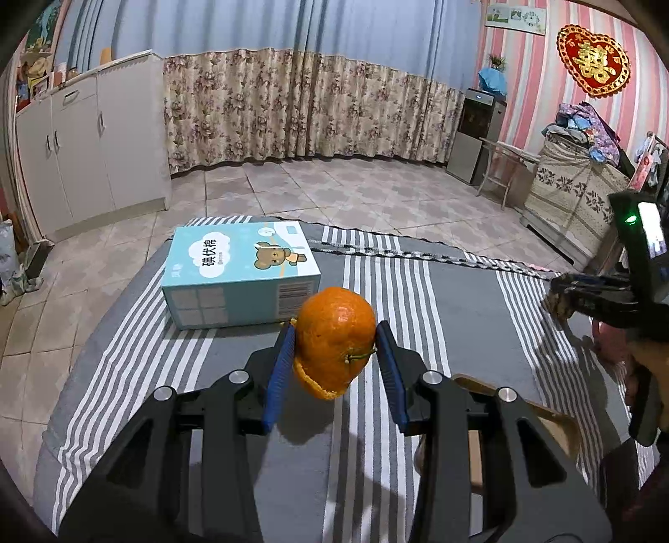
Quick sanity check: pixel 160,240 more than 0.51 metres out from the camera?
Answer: yes
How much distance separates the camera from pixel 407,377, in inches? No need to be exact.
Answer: 3
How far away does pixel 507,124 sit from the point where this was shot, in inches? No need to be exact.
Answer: 77
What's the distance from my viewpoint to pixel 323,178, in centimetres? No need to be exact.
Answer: 180
